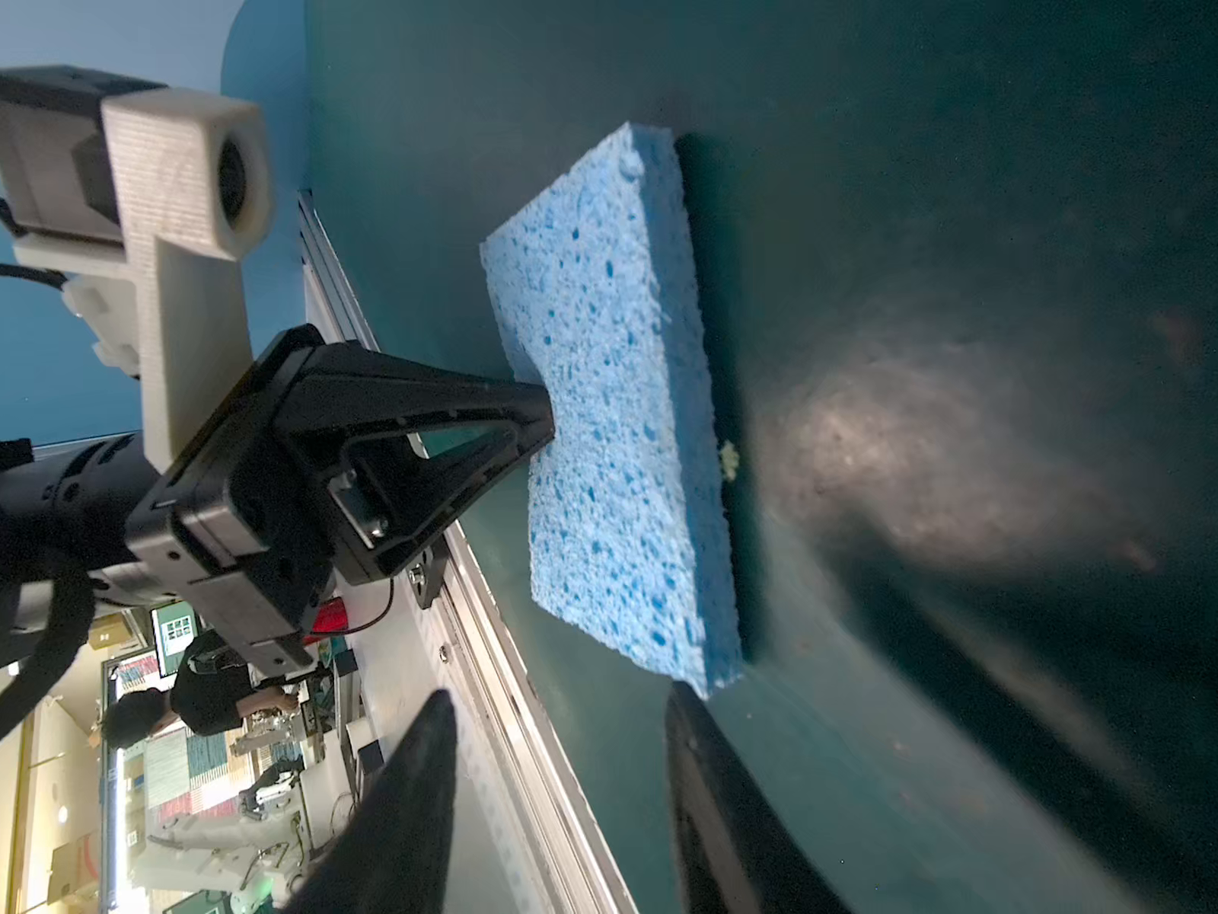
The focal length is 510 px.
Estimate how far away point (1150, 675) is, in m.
0.067
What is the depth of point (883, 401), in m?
0.090
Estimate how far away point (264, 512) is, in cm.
13.1
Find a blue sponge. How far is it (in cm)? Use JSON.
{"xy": [588, 258], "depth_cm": 12.6}
